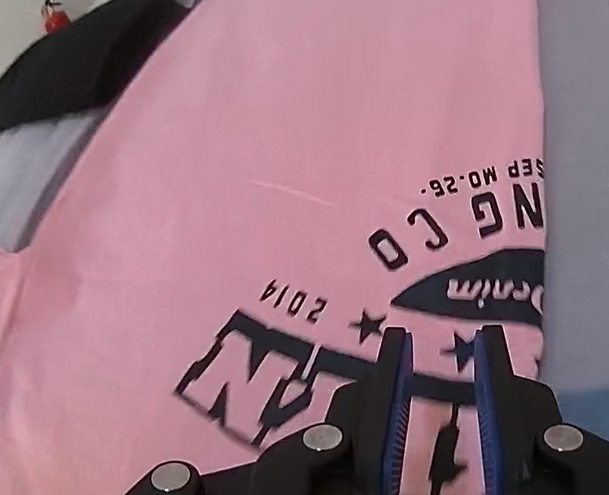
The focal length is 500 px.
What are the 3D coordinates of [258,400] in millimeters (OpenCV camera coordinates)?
(-18, 54, 172)

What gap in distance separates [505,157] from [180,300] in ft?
0.495

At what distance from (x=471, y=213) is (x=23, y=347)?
9.31 inches

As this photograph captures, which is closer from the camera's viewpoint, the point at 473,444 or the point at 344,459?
the point at 344,459

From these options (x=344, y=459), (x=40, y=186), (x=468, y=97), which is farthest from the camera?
(x=40, y=186)

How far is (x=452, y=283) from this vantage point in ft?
0.548

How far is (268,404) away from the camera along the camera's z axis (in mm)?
170

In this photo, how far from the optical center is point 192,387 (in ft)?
0.612

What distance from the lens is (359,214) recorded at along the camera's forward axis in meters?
0.203

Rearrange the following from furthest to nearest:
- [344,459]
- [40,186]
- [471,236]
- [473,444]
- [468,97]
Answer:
[40,186], [468,97], [471,236], [473,444], [344,459]

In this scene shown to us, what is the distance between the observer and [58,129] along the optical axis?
0.423 m

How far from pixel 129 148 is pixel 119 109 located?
0.067 meters

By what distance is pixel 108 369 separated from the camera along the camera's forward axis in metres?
0.208

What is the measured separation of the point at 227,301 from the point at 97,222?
12.0cm

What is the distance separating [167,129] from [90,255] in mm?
98

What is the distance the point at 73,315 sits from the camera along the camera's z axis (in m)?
0.237

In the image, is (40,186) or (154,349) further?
(40,186)

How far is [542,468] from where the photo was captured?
72 millimetres

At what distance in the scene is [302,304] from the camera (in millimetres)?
189

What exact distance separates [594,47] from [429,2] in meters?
0.115

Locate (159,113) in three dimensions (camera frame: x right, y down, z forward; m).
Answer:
(-0.103, -0.088, 0.326)

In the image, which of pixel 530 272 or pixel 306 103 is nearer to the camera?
pixel 530 272

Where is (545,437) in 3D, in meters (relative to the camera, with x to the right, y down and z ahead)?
(0.039, 0.034, 0.074)
